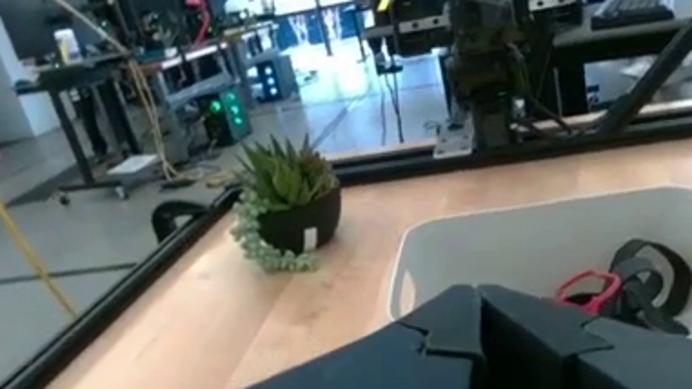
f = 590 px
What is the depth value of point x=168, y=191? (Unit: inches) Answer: 162.8in
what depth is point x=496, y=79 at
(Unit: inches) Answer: 27.5in
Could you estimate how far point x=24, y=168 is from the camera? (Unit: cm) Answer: 526.1cm
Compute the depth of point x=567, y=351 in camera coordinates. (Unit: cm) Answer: 6.6cm
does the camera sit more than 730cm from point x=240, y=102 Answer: No
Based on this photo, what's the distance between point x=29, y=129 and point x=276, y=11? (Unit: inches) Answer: 97.6in
